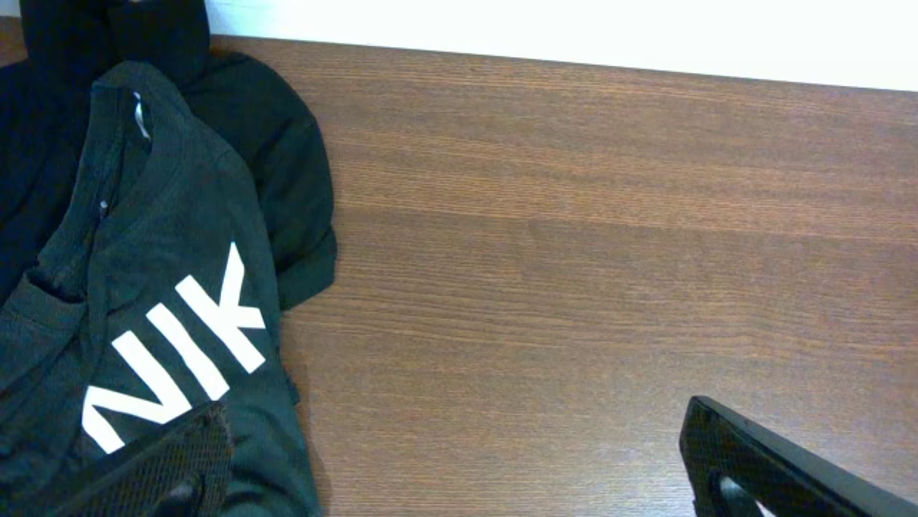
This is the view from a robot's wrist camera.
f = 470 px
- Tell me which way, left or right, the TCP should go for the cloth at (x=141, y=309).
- Confirmed: left.
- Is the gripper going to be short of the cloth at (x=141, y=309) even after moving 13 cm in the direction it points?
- yep
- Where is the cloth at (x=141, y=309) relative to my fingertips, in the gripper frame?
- Move the gripper 23.4 cm to the left, 11.0 cm down and 21.7 cm forward.
